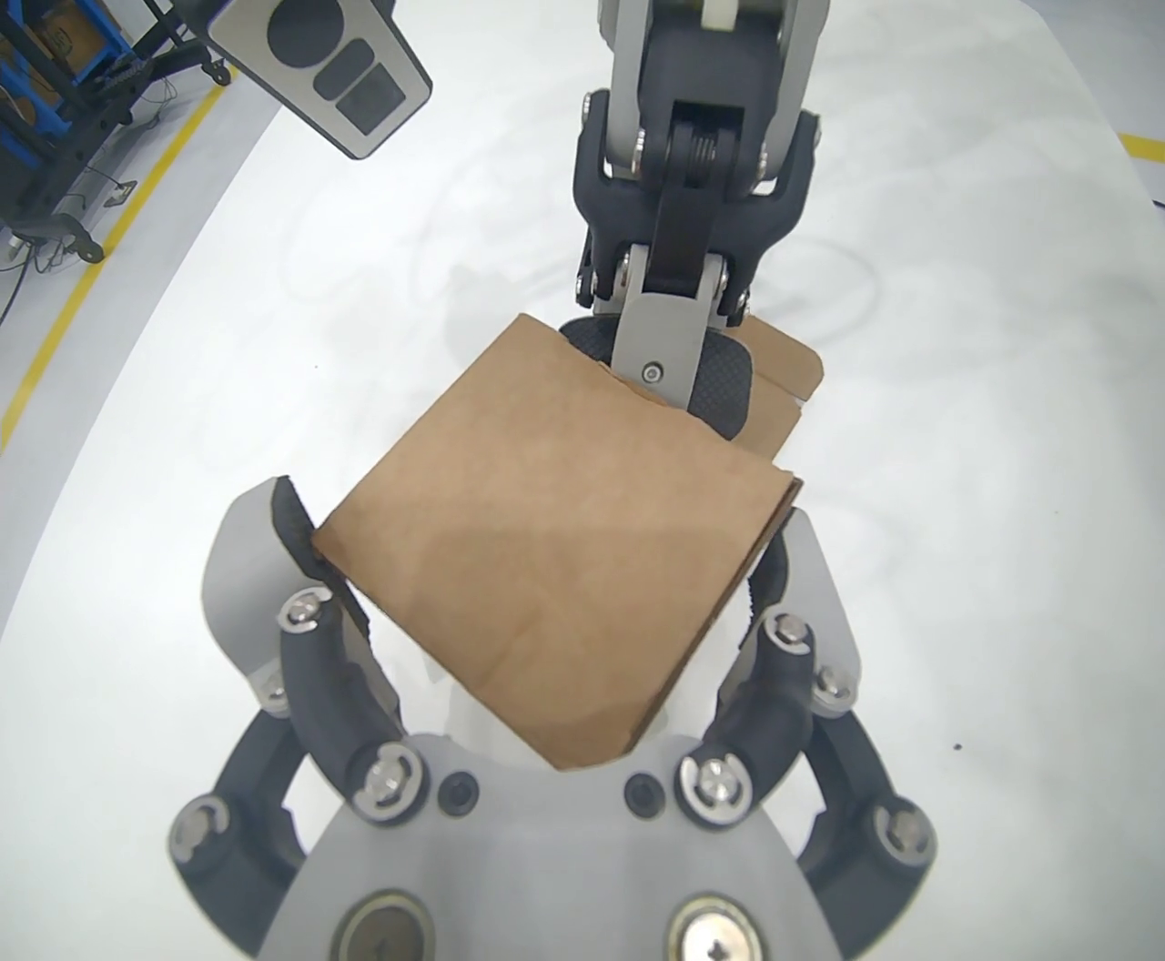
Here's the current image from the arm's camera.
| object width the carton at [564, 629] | 8.1cm |
